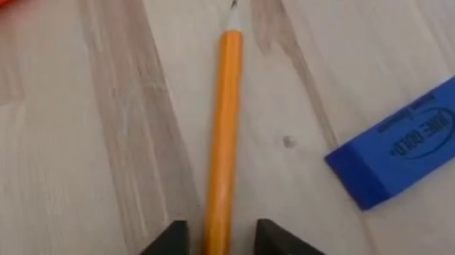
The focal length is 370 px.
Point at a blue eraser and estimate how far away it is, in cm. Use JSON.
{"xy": [394, 153], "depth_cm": 10.1}
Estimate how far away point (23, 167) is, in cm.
10.3
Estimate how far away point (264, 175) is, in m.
0.105
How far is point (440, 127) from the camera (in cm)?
10.3
